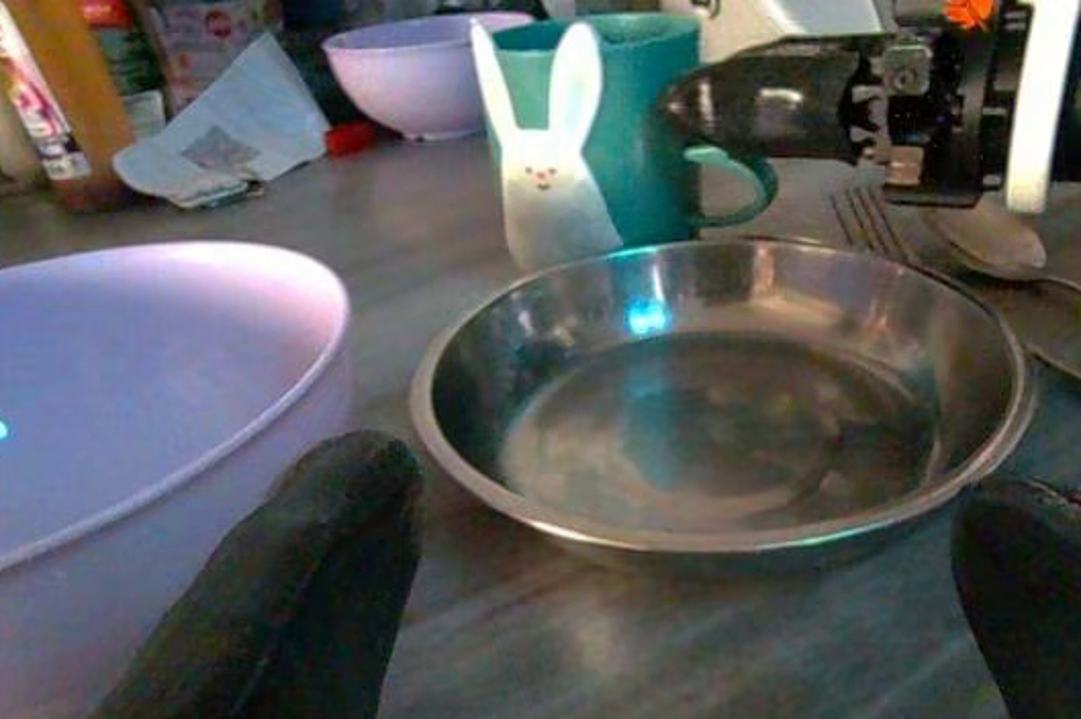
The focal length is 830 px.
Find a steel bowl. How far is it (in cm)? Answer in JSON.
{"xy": [701, 405], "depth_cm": 24.7}
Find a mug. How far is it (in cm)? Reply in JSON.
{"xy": [597, 174], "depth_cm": 27.7}
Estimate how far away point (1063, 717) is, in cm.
7.8
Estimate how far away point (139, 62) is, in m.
0.50
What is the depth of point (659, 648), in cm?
17.9
